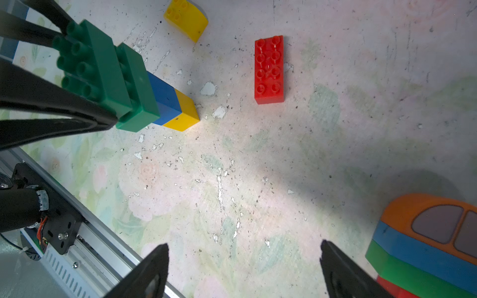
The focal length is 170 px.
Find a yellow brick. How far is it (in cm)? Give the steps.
Pixel: (187, 118)
Endpoints: (178, 130), (189, 98)
Size in pixels = √((189 - 178)² + (130 - 98)²) = 34 px
Actual size ≈ 4.2 cm
Distance = focal length × actual size / size in pixels = 170 × 4.2 / 34 = 21.0 cm
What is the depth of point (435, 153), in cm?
15.6
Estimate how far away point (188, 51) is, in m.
0.24
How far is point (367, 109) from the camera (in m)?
0.17
